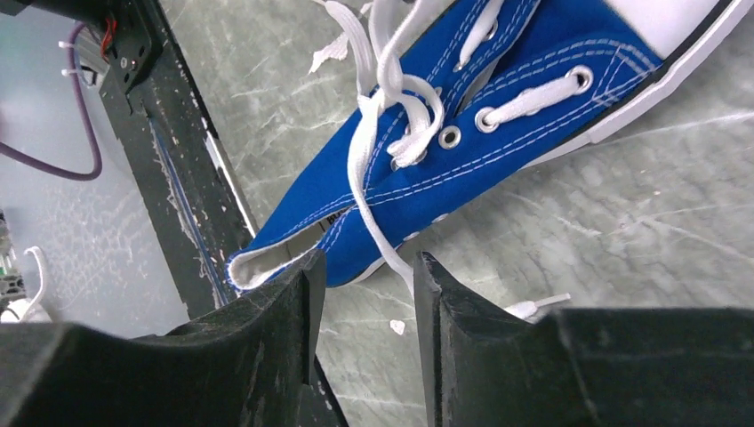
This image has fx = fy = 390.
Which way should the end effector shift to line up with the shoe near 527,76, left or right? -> right
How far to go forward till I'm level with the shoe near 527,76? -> 45mm
